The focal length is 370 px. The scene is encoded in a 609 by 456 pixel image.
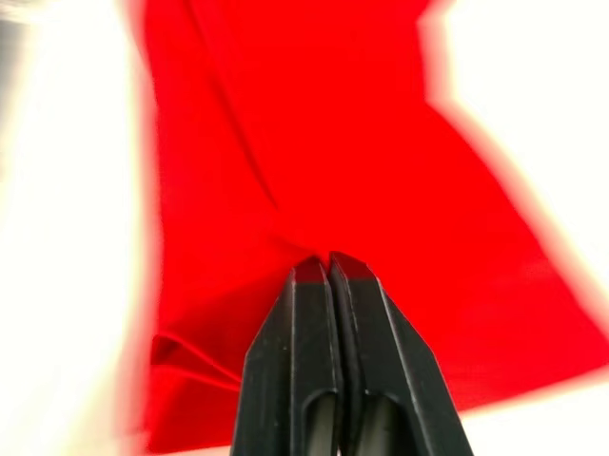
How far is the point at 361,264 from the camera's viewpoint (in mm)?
84

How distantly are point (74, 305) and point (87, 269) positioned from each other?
1.7 cm

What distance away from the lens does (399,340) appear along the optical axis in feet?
0.208

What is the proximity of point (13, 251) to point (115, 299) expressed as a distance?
59mm

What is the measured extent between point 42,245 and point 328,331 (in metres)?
0.168

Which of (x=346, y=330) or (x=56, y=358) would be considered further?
(x=56, y=358)

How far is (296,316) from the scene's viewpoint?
0.066 metres

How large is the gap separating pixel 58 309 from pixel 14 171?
8.3 cm

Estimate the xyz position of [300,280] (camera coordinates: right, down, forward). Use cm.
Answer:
(-0.1, 1.1, 7.5)

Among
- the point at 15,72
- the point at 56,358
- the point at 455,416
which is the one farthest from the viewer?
the point at 15,72

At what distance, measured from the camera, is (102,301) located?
0.527 feet

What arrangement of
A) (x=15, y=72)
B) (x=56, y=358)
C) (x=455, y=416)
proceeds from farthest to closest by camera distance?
1. (x=15, y=72)
2. (x=56, y=358)
3. (x=455, y=416)

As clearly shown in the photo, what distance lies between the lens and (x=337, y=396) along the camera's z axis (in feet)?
0.182

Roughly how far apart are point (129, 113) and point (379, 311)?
19.4 cm

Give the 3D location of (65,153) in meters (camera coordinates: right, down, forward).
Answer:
(-0.128, -0.038, 0.197)

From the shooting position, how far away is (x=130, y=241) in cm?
17.1

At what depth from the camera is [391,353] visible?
6.1 cm

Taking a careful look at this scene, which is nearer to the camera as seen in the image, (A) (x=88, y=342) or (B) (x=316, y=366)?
(B) (x=316, y=366)

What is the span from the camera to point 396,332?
0.212 ft

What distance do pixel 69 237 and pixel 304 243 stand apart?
5.17 inches

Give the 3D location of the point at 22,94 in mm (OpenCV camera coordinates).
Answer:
(-163, -76, 213)

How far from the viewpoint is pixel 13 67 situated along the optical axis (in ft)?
0.724

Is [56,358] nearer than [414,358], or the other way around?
[414,358]
